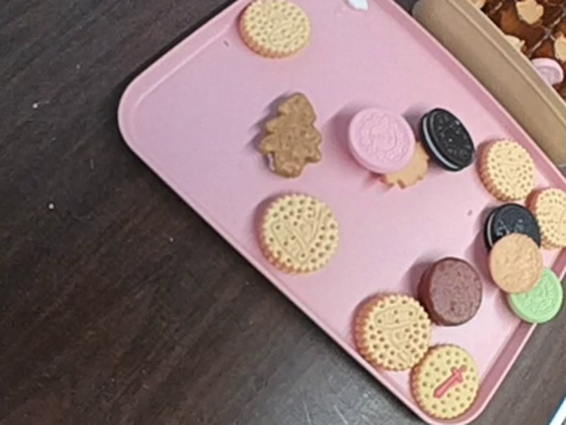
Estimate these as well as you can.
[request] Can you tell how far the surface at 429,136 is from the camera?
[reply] 32.9 centimeters
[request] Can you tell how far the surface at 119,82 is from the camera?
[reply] 30.6 centimeters
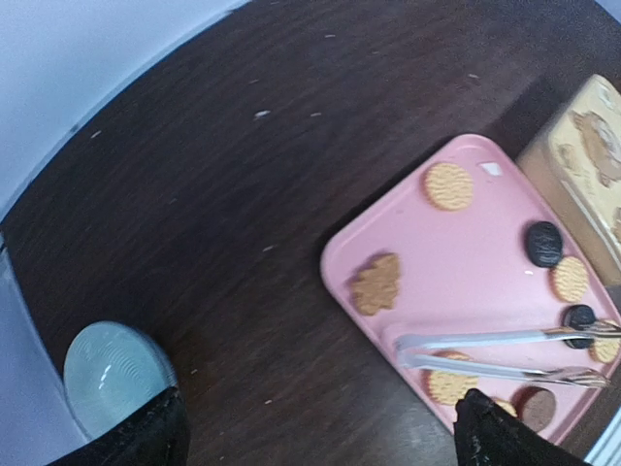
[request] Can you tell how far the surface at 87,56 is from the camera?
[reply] 28.2 centimeters
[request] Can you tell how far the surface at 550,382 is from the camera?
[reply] 24.1 centimeters
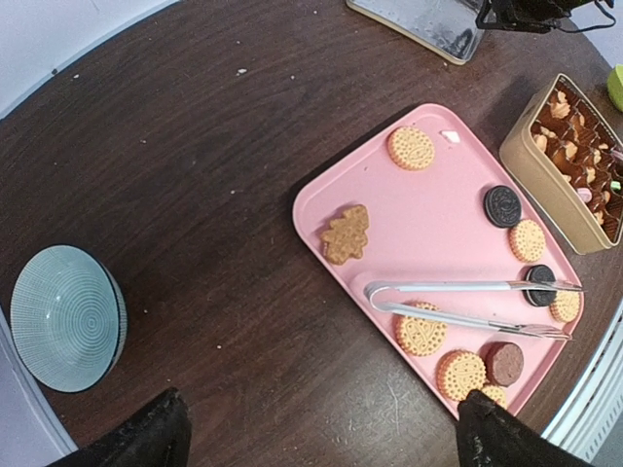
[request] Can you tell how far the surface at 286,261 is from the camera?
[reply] 27.7 centimeters
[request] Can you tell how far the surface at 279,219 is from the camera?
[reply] 28.4 centimeters
